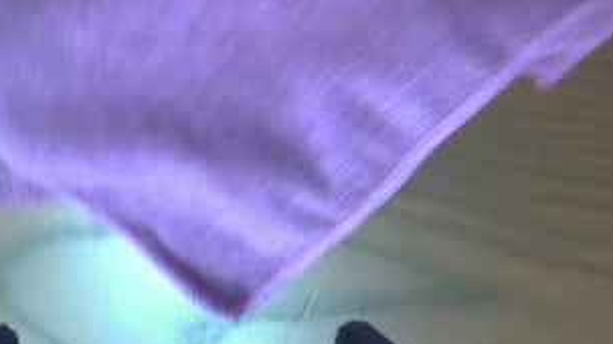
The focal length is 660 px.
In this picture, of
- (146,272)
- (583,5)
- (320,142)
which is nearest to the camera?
(583,5)

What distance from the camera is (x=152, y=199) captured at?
24.3cm

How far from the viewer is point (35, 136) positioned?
244 millimetres

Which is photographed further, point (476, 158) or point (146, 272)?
point (146, 272)

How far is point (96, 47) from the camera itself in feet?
0.759

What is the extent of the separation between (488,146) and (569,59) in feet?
0.113

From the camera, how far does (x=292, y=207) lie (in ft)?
0.778

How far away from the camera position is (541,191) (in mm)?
225

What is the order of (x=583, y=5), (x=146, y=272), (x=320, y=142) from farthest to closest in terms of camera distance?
1. (x=146, y=272)
2. (x=320, y=142)
3. (x=583, y=5)

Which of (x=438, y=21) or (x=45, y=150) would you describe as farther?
(x=45, y=150)

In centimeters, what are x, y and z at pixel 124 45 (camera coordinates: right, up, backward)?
(-6.6, 4.6, -23.0)

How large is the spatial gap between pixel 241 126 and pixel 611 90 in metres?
0.113

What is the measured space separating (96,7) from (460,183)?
13.9cm

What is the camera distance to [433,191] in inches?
9.03

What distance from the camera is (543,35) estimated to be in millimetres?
213

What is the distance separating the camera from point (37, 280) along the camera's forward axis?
26.0 centimetres

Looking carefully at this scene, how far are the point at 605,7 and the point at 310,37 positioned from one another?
85mm

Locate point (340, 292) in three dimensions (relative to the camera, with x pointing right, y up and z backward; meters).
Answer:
(0.011, -0.042, -0.243)

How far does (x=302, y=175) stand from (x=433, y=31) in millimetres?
64

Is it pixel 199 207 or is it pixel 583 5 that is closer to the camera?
pixel 583 5

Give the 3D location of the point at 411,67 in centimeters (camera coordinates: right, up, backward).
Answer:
(3.2, 3.4, -22.0)

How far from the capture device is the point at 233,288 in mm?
247

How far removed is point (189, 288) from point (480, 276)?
102 millimetres
